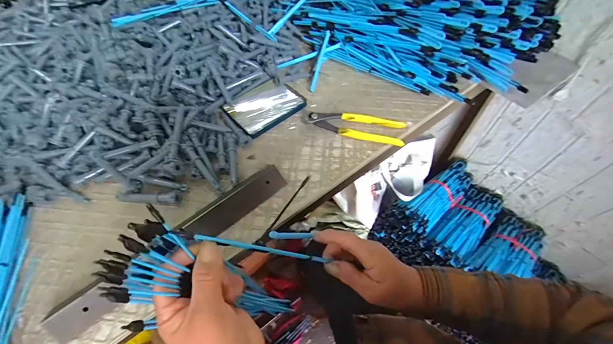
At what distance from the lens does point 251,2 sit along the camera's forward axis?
0.629 m

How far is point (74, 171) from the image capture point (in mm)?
431

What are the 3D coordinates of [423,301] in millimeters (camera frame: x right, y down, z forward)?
(128, 142, 314)

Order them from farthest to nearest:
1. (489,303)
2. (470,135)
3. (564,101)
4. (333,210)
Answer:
1. (333,210)
2. (470,135)
3. (564,101)
4. (489,303)

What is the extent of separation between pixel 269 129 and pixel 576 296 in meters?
0.448

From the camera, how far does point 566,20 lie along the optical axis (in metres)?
0.573

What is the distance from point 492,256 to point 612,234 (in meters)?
0.256

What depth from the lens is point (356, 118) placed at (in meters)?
0.492

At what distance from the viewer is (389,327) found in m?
0.406

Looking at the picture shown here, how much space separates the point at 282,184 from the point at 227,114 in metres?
0.175

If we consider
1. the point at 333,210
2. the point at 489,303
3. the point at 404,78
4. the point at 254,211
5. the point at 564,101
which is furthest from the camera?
the point at 333,210

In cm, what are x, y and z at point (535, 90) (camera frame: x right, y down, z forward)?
(45.3, -16.2, 56.5)

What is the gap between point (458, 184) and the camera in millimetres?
858

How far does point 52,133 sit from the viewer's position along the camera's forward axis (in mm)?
442

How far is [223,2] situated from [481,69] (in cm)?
53.5

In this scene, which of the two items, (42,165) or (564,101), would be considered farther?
(564,101)

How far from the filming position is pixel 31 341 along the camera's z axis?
32.1 cm

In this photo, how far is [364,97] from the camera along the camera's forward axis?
536mm

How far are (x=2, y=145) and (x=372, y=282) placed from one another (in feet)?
1.917

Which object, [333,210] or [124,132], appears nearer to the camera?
[124,132]

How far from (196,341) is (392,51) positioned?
0.544m

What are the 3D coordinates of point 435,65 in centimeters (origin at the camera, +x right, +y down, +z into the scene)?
(23.3, -19.2, 51.7)

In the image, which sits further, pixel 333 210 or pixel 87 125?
pixel 333 210
